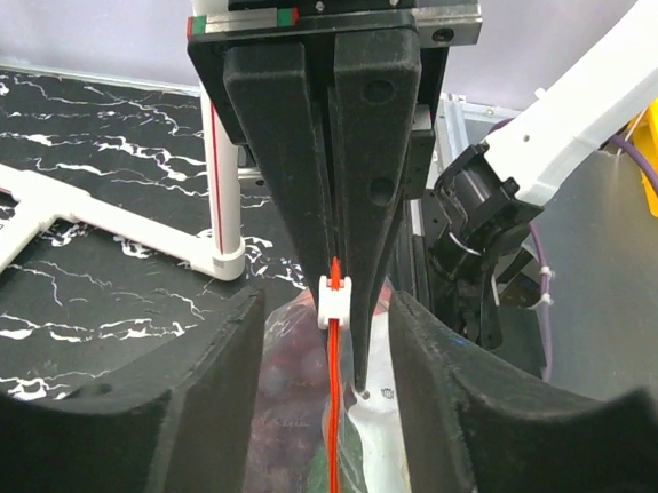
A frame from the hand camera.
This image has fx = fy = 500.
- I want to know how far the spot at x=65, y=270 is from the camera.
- 0.472m
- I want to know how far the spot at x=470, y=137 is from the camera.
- 0.676m
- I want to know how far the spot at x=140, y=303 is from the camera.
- 0.464m
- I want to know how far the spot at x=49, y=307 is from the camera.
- 0.448m
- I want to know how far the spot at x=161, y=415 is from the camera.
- 0.065m
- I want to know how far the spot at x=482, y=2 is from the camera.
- 0.604m
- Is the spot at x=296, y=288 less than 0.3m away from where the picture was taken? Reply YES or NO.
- NO
